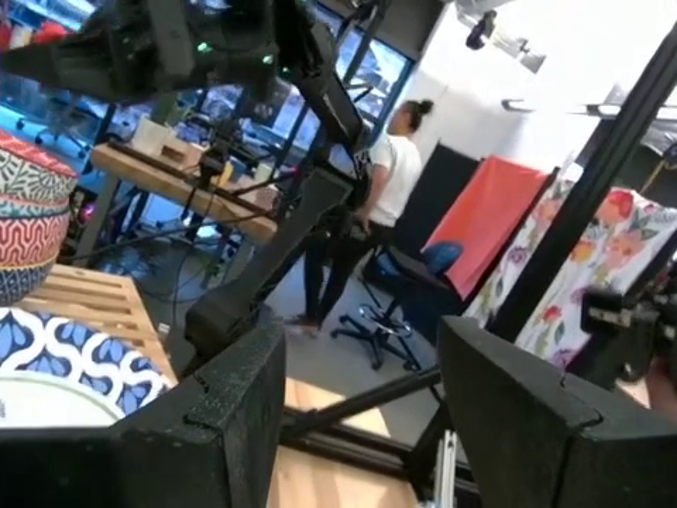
measured depth of the point at (449, 304): 12.6 ft
estimated depth of the point at (9, 313): 0.9 ft
farther target (the point at (388, 55), the point at (602, 95)): the point at (388, 55)
the point at (162, 459) ↔ the point at (602, 95) distance: 16.9 ft
the point at (665, 100) distance from viewpoint: 2.0 ft
depth at the point at (466, 205): 13.3 ft
